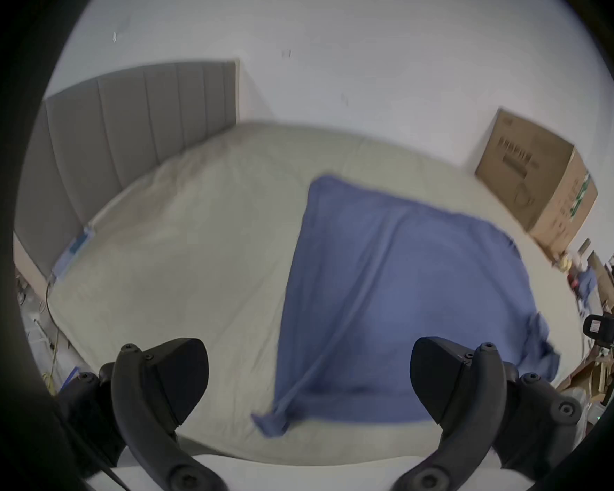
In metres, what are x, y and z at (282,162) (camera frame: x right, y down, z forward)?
(-0.068, -0.234, 0.522)

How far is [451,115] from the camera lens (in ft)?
2.42

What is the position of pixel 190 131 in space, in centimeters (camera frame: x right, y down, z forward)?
(-44.8, -43.5, 58.8)

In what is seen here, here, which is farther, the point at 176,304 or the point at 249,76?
the point at 249,76

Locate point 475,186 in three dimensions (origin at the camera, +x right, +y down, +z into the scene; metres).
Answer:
(0.829, -0.292, 0.710)

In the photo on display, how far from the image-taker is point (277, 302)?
0.24 meters

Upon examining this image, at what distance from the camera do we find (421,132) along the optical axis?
34.12 inches

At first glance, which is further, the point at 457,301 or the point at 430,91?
the point at 430,91

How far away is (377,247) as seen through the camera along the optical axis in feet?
1.07

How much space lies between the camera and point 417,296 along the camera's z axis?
0.26 meters

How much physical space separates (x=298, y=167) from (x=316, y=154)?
13.4cm

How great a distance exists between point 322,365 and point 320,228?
8.81 inches

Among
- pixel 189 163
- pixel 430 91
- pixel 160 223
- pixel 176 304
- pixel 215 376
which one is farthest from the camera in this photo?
pixel 430 91

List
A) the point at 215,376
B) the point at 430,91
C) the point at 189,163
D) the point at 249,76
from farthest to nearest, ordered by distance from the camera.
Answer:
1. the point at 249,76
2. the point at 430,91
3. the point at 189,163
4. the point at 215,376

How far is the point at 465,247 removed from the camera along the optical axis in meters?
0.36

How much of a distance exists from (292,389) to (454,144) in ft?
4.41

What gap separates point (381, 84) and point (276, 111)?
1.947 feet

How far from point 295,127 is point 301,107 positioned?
0.18 metres

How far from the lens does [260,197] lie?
0.39 m

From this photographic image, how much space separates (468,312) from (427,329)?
0.11 meters

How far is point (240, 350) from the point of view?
192 millimetres

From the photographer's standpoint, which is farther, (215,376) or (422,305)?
(422,305)

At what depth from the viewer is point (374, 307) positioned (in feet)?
0.81
